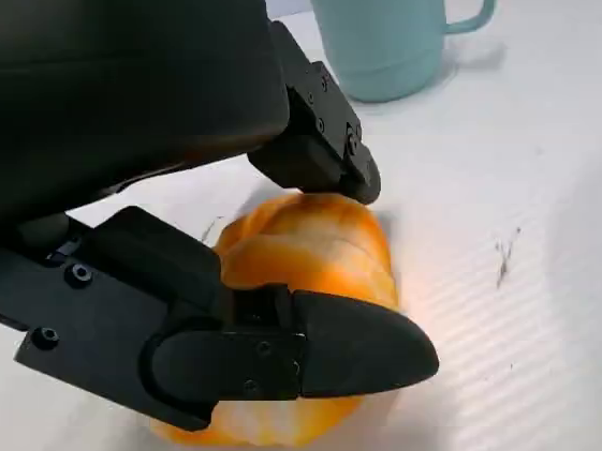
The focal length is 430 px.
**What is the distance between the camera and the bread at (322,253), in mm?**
I'd say 127 mm.

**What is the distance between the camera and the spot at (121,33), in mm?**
I'd say 61 mm.

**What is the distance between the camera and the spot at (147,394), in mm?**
I'd say 79 mm.

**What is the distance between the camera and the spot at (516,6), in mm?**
I'd say 325 mm.

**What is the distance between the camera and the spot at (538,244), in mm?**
I'd say 157 mm.

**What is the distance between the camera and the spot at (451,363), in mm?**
I'd say 132 mm.

